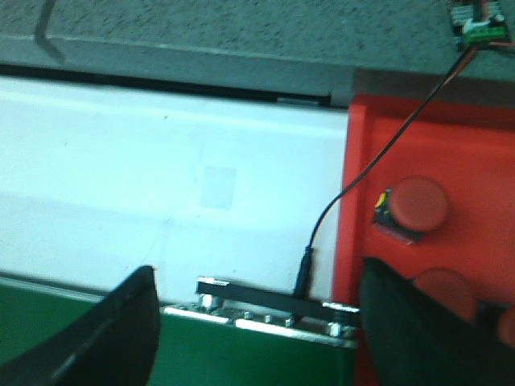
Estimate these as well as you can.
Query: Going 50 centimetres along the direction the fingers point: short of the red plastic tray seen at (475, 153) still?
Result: no
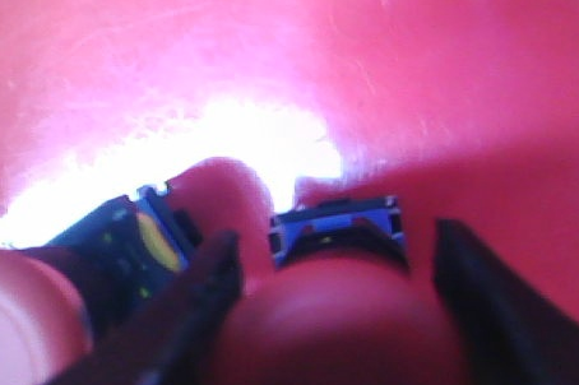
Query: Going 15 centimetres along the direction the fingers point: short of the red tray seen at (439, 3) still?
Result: no
